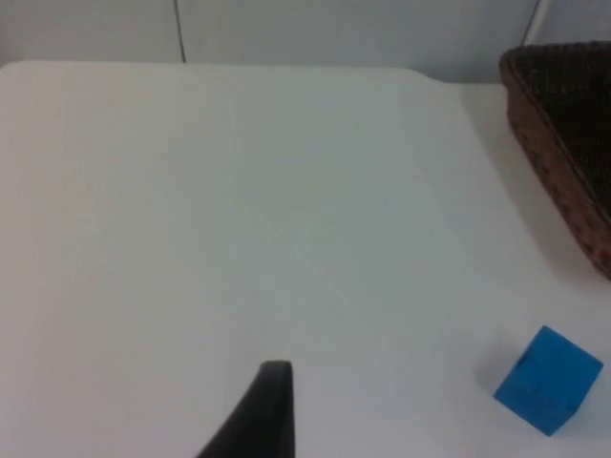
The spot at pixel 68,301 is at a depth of 49.1 cm.
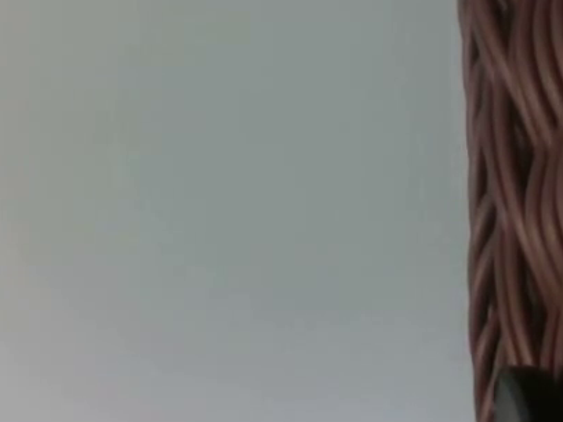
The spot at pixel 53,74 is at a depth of 39.1 cm.
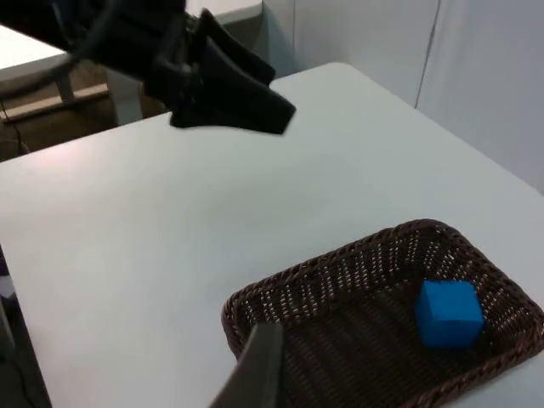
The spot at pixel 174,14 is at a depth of 32.3 cm.
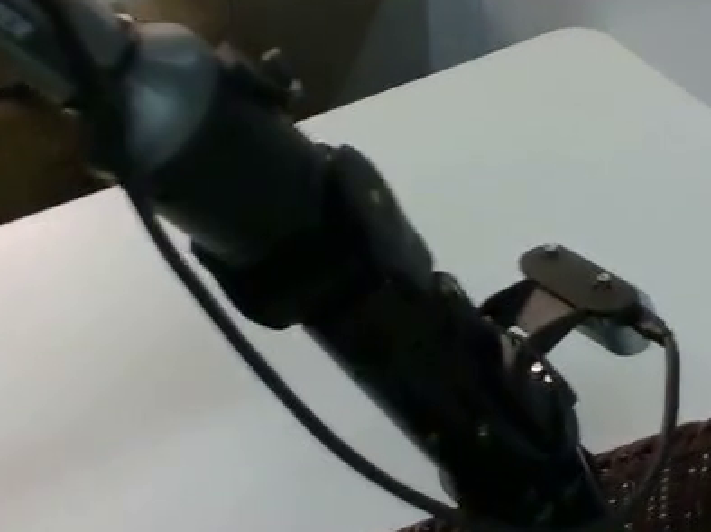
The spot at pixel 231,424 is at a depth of 68.9 cm.
